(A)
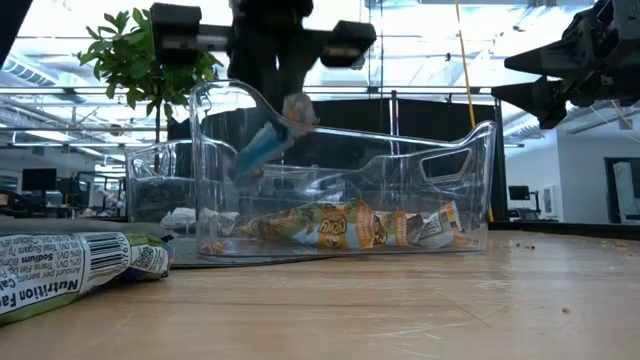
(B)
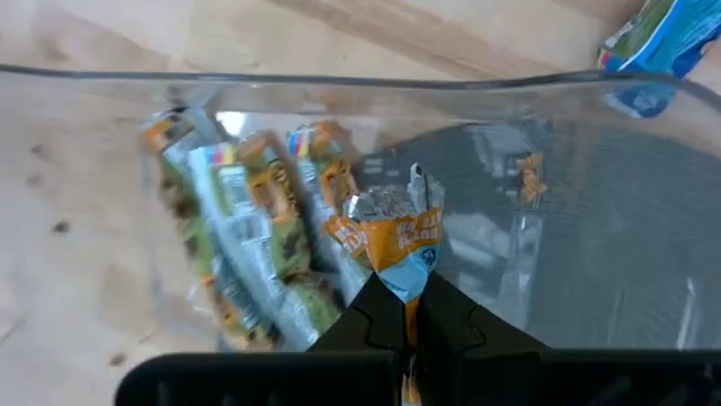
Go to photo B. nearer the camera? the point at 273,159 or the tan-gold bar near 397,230 The tan-gold bar near 397,230.
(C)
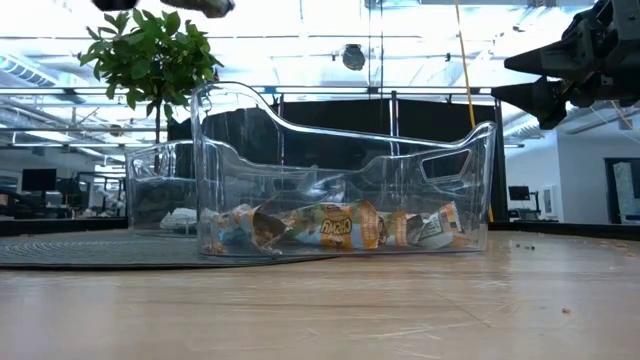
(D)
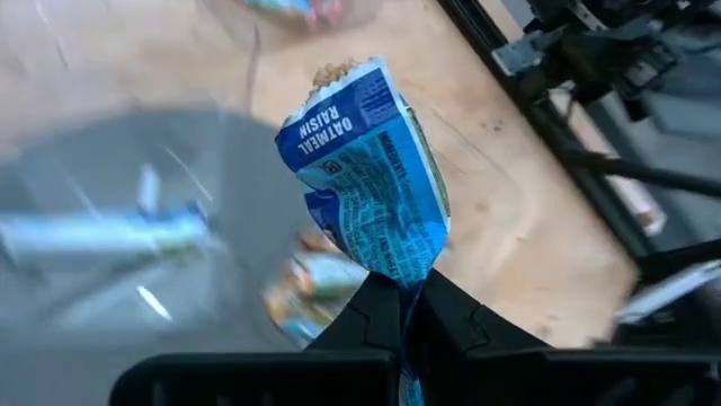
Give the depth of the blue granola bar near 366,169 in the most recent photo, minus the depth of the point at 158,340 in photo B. -15 cm.
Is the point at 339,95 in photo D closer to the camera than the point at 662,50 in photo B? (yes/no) Yes.
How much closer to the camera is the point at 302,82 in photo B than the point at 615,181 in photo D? 47 cm.
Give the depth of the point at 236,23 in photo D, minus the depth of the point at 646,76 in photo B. 27 cm.
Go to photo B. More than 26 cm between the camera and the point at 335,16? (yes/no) No.
